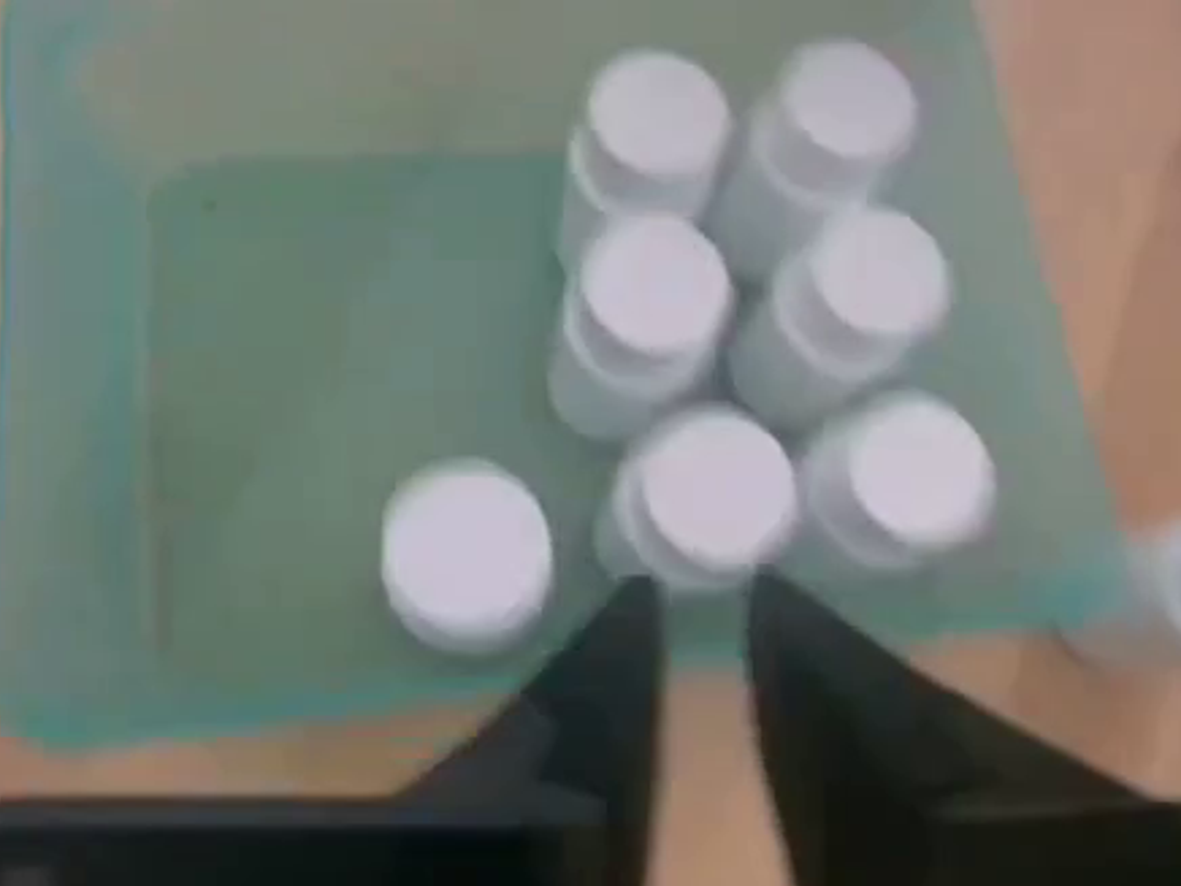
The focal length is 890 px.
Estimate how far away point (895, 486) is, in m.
0.207
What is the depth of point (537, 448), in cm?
26.9
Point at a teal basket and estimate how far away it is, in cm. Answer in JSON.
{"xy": [285, 166], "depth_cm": 27.8}
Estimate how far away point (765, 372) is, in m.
0.258
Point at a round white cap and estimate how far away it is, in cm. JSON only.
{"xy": [464, 567], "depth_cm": 18.9}
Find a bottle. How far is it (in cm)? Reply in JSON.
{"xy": [646, 150], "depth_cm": 21.8}
